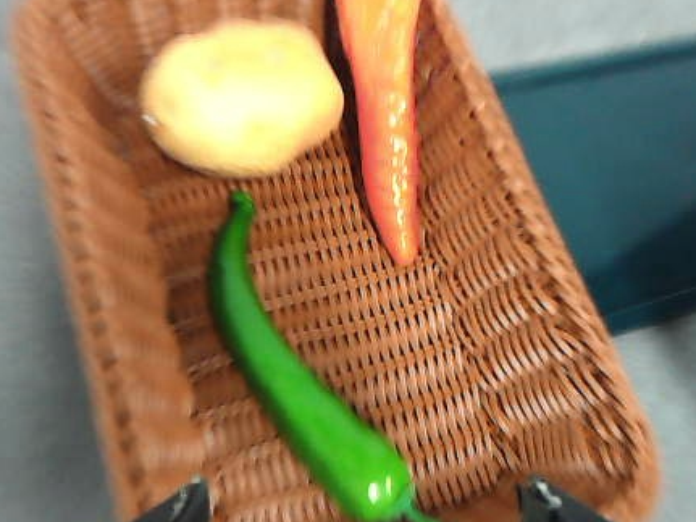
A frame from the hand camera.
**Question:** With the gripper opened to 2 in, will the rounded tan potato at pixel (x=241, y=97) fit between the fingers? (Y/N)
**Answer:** N

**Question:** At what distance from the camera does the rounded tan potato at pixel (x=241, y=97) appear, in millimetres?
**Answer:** Estimated at 302 mm.

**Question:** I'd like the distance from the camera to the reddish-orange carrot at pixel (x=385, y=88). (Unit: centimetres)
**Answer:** 33.1 cm.

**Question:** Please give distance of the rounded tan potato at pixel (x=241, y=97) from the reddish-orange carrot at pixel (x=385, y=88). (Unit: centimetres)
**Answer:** 6.8 cm

